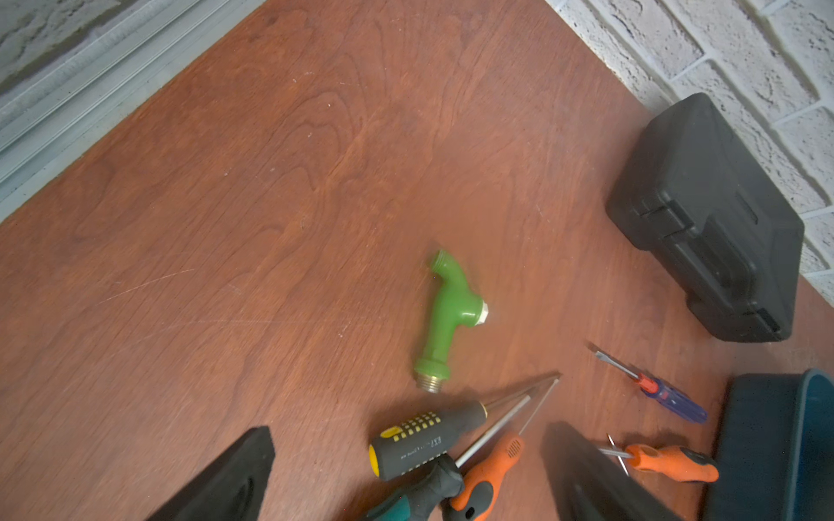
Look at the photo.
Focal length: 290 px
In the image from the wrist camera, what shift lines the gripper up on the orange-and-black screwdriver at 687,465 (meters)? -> Right 0.279 m, then down 0.213 m.
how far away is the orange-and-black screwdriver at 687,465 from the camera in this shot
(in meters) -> 0.294 m.
